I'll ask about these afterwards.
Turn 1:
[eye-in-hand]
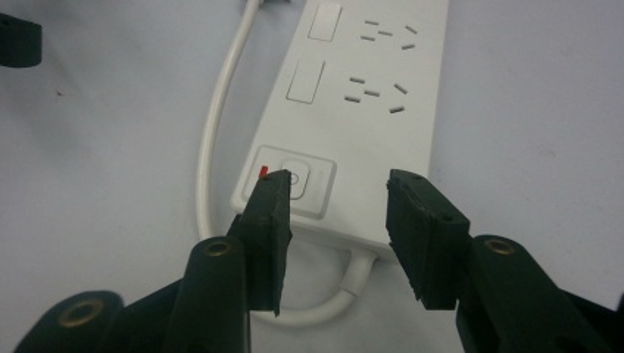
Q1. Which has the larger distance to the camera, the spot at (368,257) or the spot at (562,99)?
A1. The spot at (562,99)

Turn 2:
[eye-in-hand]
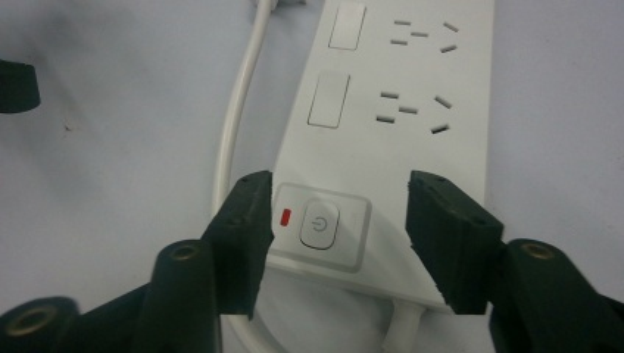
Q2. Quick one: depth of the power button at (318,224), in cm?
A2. 12.2 cm

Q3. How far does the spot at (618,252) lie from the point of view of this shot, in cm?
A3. 13.3 cm

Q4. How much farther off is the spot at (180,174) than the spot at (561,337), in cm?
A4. 12.0 cm

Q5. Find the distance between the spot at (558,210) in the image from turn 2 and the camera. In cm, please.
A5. 14.1 cm

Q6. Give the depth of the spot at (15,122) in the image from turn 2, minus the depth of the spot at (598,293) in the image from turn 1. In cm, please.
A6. 4.1 cm

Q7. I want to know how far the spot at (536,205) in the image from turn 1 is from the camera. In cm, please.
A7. 16.7 cm

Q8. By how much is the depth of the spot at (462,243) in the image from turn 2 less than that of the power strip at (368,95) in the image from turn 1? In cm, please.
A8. 9.6 cm

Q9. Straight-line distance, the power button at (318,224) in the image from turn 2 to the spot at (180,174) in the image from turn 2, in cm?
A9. 8.6 cm

